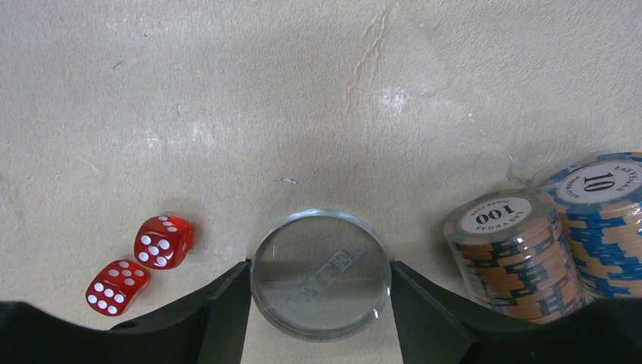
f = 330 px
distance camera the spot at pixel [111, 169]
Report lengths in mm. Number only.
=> 143
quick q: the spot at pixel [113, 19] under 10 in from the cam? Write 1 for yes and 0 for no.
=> 1
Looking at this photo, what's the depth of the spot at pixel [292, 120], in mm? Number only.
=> 137
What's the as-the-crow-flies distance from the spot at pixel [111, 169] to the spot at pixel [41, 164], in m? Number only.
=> 0.031
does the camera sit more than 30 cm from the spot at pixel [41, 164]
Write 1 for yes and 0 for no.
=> 0
